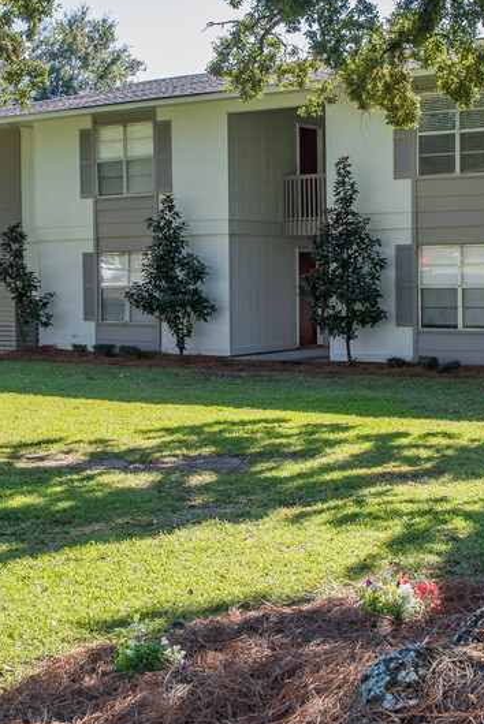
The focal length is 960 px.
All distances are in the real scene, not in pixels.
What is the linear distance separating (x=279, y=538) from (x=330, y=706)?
2834mm

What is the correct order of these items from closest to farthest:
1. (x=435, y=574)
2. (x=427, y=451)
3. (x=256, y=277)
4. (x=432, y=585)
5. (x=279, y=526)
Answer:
(x=432, y=585) < (x=435, y=574) < (x=279, y=526) < (x=427, y=451) < (x=256, y=277)

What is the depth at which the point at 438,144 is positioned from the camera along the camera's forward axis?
1820cm

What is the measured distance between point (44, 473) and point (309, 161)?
16012 mm

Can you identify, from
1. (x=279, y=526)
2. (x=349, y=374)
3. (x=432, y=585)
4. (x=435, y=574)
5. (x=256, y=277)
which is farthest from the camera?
(x=256, y=277)

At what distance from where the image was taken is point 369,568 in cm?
538

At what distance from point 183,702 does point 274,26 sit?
9129 mm

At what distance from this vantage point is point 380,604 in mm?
4204

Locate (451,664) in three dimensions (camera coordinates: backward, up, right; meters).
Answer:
(-3.28, -1.01, 0.70)

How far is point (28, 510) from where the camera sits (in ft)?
23.3

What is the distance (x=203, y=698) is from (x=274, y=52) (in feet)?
33.0

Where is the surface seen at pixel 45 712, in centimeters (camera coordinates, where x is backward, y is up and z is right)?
(-363, -130, -73)

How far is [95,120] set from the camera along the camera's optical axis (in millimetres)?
21717

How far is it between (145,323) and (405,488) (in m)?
14.3

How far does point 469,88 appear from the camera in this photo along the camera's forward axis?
12.1 meters

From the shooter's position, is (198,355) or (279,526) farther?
(198,355)

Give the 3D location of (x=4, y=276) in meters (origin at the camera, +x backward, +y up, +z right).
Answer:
(-22.37, 2.02, -5.58)

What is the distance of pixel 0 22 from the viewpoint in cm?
973

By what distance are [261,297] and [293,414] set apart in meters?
9.49

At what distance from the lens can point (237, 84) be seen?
41.0 ft

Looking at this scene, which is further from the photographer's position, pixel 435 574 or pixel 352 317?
pixel 352 317

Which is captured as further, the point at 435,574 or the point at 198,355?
the point at 198,355

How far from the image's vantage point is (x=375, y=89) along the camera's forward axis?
38.8ft
